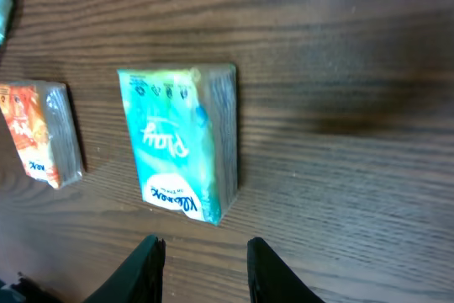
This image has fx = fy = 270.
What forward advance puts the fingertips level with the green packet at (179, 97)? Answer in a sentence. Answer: The approach-axis offset between the TCP and the green packet at (179, 97) is 1.6 inches.
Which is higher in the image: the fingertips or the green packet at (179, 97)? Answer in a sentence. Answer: In the image, the green packet at (179, 97) appears higher than the fingertips.
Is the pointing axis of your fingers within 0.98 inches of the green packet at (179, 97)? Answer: no
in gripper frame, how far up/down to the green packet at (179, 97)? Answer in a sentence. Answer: The TCP, moving up or down in the gripper's own frame to center on the green packet at (179, 97), needs to go 1.7 inches up.
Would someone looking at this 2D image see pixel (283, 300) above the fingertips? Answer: No.
